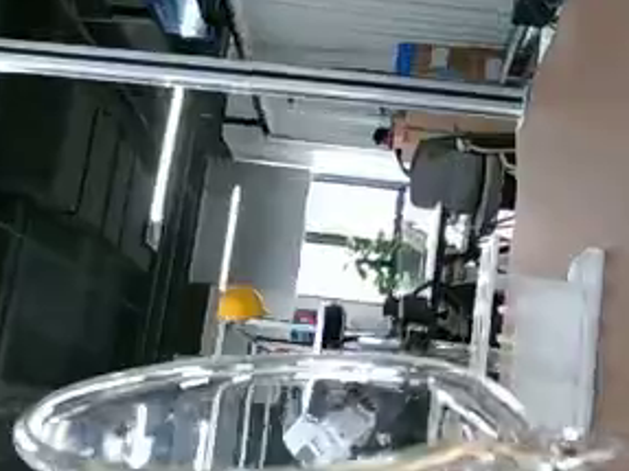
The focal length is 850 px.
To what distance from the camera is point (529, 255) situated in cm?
109.0

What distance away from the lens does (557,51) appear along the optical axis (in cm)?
105.7

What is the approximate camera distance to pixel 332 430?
145 millimetres

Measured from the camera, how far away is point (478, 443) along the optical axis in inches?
4.13

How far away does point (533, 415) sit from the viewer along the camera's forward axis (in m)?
0.712

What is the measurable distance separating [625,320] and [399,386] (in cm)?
53.2

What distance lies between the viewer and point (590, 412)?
0.682 m

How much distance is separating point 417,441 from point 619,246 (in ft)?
1.882

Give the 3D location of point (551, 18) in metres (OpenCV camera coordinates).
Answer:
(0.316, -0.289, 1.134)

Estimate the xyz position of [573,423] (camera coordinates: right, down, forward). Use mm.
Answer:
(218, 159, 695)

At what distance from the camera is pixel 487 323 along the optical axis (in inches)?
28.90

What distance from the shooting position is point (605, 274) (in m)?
0.692

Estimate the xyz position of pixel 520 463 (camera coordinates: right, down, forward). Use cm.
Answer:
(2.7, 3.0, 10.7)

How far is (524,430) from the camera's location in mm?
116
